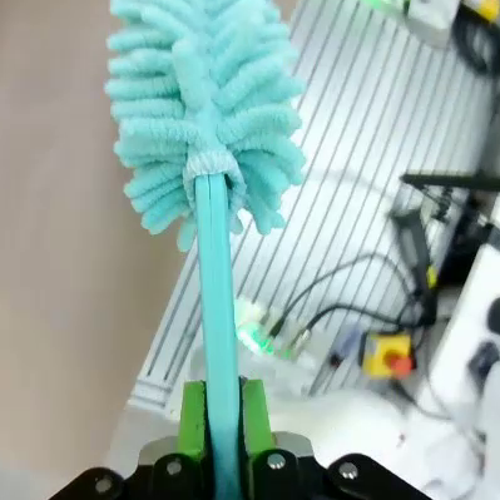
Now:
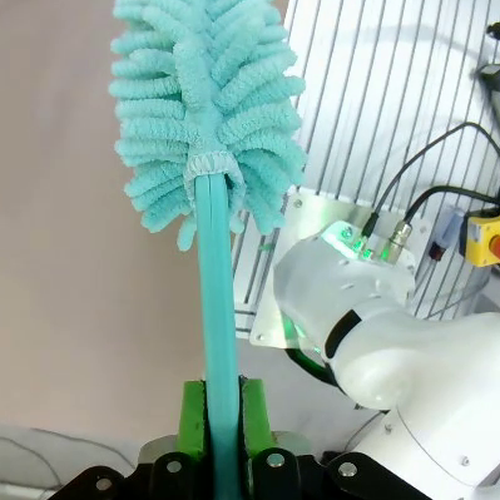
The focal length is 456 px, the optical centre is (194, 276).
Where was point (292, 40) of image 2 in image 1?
hidden
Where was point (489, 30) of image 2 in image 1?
[403, 177]
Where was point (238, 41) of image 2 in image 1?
moved
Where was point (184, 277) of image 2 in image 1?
[117, 339]
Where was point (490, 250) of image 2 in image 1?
[384, 362]
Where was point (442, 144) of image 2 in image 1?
[351, 269]
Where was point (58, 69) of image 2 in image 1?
[55, 157]
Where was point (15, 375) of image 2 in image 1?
out of view
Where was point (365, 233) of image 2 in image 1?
[272, 334]
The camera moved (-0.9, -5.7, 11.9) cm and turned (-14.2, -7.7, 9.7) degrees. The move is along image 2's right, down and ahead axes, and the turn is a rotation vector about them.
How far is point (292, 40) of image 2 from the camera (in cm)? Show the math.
In image 1: hidden, so can't triangulate
Depth by eye ≈ 50.5 cm
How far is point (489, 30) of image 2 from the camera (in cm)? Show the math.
In image 1: (403, 177)
Lens distortion: too large to triangulate
Depth by eye ≈ 41.7 cm
